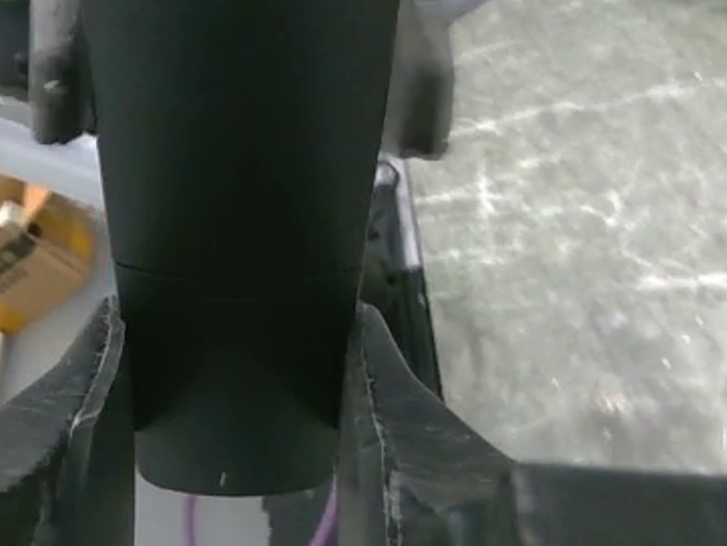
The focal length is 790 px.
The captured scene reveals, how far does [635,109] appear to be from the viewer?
1.613ft

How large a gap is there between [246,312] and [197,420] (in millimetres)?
23

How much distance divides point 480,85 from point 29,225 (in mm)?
428

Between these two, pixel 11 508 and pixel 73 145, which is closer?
pixel 11 508

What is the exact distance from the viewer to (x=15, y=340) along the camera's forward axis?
0.777 metres

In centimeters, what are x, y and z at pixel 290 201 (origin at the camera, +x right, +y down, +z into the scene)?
(-1.0, -1.0, 10.6)

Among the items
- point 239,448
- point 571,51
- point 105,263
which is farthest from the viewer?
point 105,263

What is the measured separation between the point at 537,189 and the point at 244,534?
27.7 centimetres

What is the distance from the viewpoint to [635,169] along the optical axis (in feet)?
1.538

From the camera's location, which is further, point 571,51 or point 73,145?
point 571,51

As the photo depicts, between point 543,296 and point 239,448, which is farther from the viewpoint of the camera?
point 543,296

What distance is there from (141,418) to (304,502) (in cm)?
36.2

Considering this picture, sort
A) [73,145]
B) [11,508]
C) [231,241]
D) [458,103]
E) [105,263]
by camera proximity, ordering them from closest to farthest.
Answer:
[11,508] → [231,241] → [73,145] → [458,103] → [105,263]

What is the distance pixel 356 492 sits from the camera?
0.336 ft

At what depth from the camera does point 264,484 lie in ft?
0.456

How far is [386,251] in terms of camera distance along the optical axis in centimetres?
54.2

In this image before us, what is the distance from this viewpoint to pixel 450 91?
0.139 meters

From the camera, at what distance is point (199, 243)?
0.357 ft

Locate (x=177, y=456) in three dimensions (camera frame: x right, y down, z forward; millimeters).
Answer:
(-31, 31, 132)

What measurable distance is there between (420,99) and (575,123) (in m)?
0.395

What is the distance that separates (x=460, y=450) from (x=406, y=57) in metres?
0.084

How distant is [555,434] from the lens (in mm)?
412

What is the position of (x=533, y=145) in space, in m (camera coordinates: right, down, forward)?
(0.109, -0.083, 0.524)
